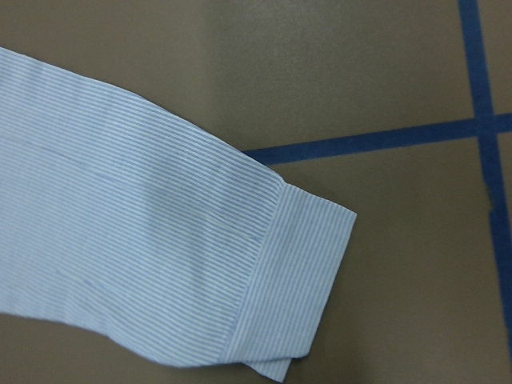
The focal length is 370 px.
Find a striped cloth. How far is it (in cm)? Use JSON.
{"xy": [148, 236], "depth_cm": 21.5}
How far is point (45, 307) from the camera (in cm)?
22.6
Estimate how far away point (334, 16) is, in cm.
20.9
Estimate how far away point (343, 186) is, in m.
0.208
